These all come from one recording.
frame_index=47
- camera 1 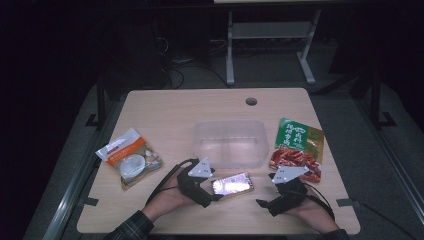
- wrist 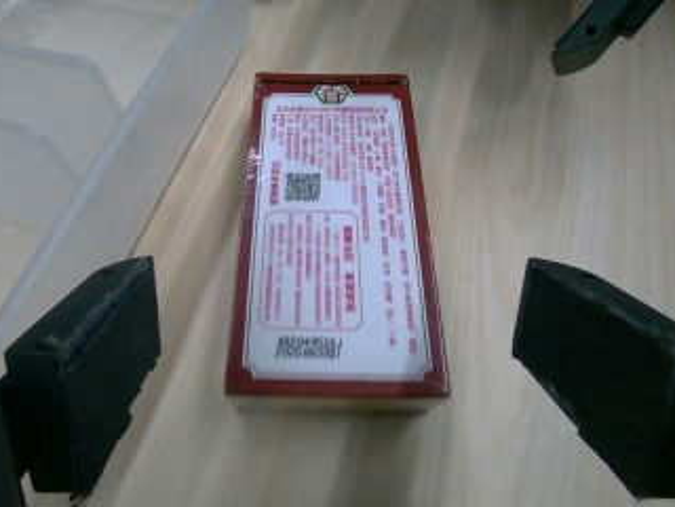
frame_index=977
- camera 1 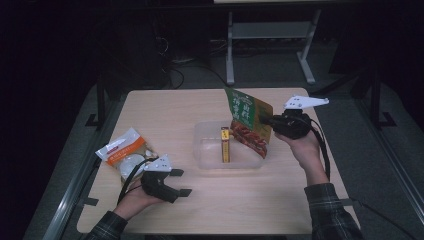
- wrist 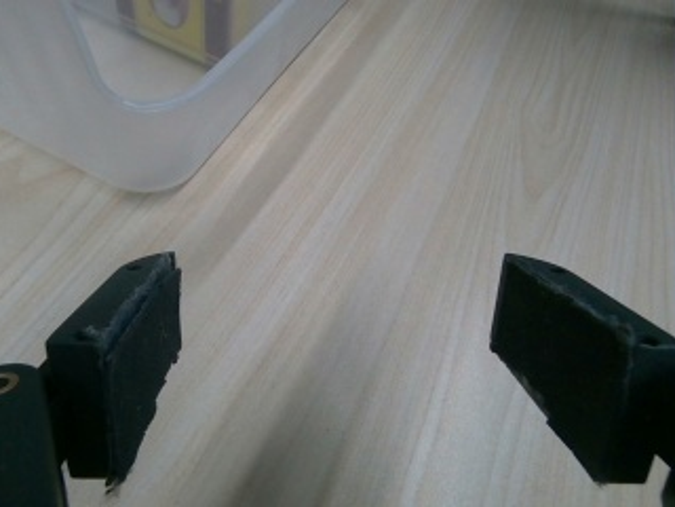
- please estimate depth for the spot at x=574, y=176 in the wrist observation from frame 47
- 18.8 cm
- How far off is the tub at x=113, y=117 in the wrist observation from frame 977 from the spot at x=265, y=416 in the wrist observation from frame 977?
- 9.9 cm
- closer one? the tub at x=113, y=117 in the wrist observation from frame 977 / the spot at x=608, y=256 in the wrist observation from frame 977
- the tub at x=113, y=117 in the wrist observation from frame 977
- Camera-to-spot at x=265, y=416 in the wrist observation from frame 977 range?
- 13.8 cm
